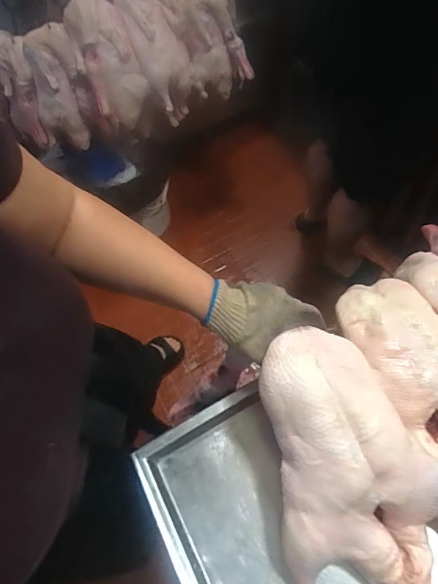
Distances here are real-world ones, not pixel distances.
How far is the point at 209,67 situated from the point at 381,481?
130.3 centimetres

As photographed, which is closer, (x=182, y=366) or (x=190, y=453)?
(x=190, y=453)

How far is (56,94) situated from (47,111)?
0.240 ft

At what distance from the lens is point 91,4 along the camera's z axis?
0.984 metres

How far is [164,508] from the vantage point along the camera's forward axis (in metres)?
0.535

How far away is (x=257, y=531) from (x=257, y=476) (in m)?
0.062

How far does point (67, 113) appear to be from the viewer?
3.695 ft

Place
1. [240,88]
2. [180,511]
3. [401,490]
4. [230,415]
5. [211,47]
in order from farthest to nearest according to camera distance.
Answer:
[240,88]
[211,47]
[230,415]
[180,511]
[401,490]

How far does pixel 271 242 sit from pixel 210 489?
1318mm

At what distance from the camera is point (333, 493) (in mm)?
443

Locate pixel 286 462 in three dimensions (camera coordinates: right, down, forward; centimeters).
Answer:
(7.6, 19.1, 47.2)

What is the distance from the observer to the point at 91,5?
984 mm

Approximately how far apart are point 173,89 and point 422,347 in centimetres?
97.5

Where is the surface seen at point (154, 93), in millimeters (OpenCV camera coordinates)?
(-182, -560, 1132)

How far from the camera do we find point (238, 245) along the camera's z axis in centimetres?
181.9

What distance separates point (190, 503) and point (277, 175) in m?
1.524

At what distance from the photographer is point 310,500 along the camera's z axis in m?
0.453

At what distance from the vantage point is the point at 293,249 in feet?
5.620

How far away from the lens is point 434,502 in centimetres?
45.4

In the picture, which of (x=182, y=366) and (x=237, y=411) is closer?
(x=237, y=411)

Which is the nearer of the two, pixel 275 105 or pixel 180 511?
pixel 180 511

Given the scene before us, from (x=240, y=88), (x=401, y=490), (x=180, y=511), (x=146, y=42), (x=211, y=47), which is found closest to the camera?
(x=401, y=490)

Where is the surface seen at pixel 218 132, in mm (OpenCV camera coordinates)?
(-1, -688, 1738)
